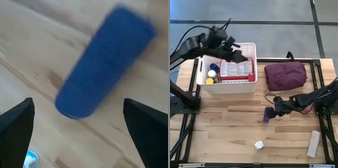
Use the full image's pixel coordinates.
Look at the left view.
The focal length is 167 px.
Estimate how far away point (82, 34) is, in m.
0.175
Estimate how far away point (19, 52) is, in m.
0.241
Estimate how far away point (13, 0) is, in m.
0.230
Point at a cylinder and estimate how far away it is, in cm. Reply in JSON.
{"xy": [104, 60], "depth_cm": 12.6}
